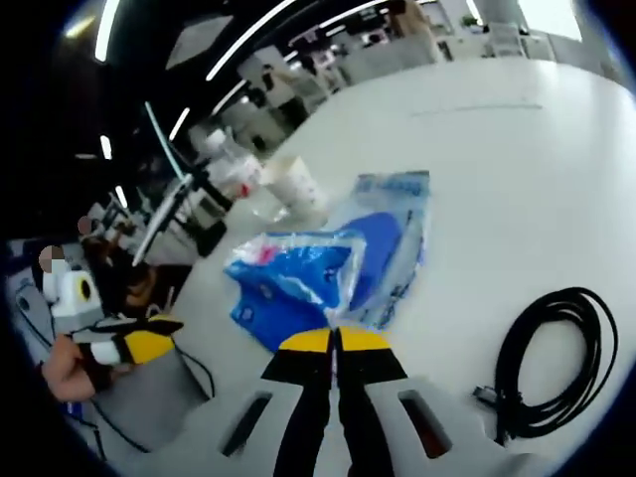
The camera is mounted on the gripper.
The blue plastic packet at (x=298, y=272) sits 0.137 metres from the camera.
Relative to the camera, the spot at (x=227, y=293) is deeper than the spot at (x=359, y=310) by 0.122 metres.
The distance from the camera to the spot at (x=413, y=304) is 0.152 metres.
